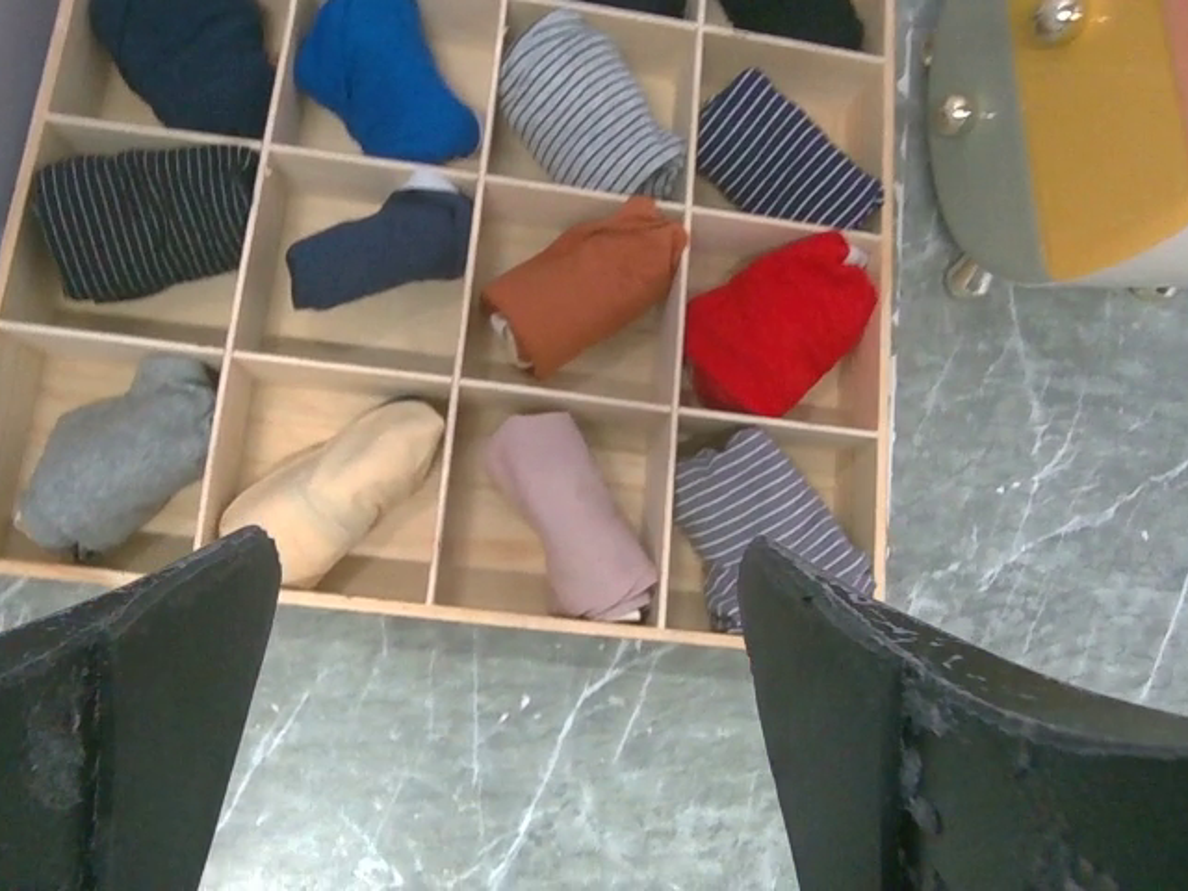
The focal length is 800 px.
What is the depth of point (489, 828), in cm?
40.3
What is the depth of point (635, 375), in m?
0.45
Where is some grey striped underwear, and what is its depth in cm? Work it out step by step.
Pixel: (570, 97)
Edge pixels: (535, 159), (637, 85)
Size in pixels = √((637 - 535)² + (159 - 85)²) = 126 px
Actual size ≈ 6.6 cm
Distance from the camera = focal length · actual size / size in pixels = 800 · 6.6 / 126 = 41.9 cm
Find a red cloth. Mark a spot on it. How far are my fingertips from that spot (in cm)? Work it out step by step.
Where the fingertips would meet: at (505, 545), depth ≈ 14.9 cm
Red cloth: at (778, 323), depth ≈ 41.5 cm
Ahead = object depth - fingertip depth = 41.5 - 14.9 = 26.6 cm
Right of the fingertips ≈ 13.1 cm
Down from the fingertips ≈ -8.3 cm
Distance = √(ahead² + right² + down²) = √(26.6² + 13.1² + (-8.3)²) = 30.8 cm
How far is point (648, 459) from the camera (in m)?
0.43
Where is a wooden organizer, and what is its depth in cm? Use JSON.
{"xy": [318, 175], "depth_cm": 41.6}
